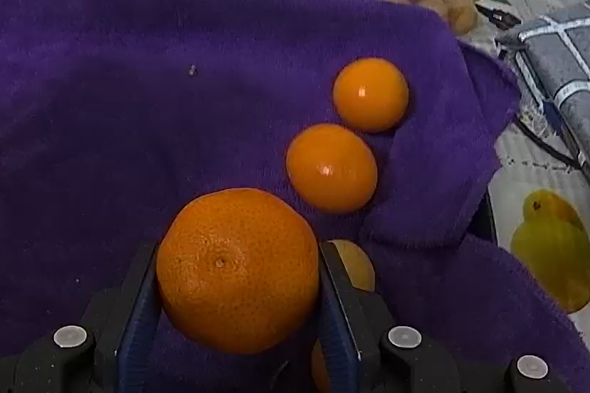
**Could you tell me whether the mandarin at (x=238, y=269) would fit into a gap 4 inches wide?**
Yes

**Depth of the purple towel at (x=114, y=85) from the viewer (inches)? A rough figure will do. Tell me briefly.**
Roughly 9 inches from the viewpoint.

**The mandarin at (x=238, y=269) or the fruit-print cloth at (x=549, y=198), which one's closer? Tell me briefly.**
The mandarin is nearer the lens.

